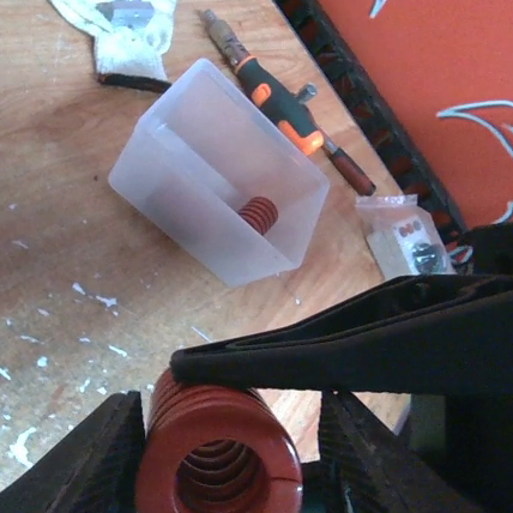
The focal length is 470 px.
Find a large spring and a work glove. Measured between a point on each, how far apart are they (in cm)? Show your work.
Large spring: at (221, 469), depth ≈ 9.5 cm
Work glove: at (127, 50), depth ≈ 40.0 cm
Gap across the image ≈ 23.0 cm
Depth gap = 40.0 - 9.5 = 30.5 cm
Distance = √(gap across the image² + depth gap²) = √(23.0² + 30.5²) = 38.2 cm
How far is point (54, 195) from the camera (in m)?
0.314
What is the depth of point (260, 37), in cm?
56.1
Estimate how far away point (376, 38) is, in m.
0.649
